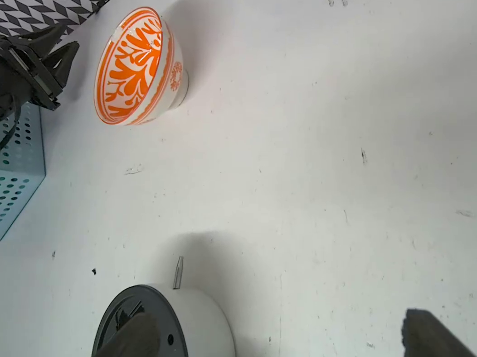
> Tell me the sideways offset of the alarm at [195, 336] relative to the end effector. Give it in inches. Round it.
Left: 2 in.
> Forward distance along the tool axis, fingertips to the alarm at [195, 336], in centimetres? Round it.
6 cm.
